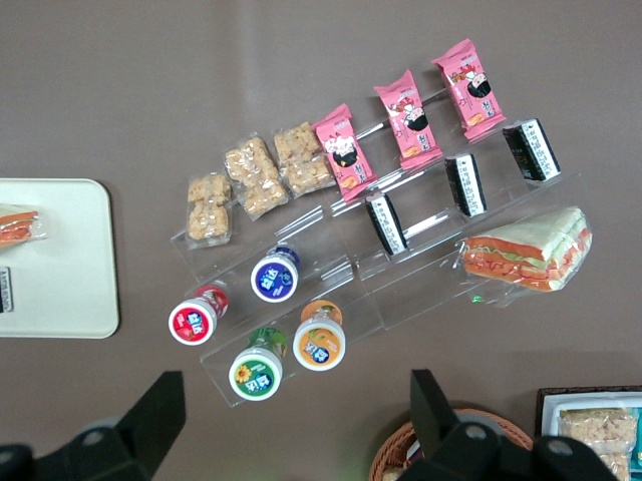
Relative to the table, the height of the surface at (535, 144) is 14.0 cm.
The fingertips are 47.2 cm off the table.
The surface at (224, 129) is 0.0 cm above the table.
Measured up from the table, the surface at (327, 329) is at 23.2 cm.
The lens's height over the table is 61.6 cm.
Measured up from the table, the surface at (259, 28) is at 0.0 cm.
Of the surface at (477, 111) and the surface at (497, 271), the surface at (477, 111) is lower.
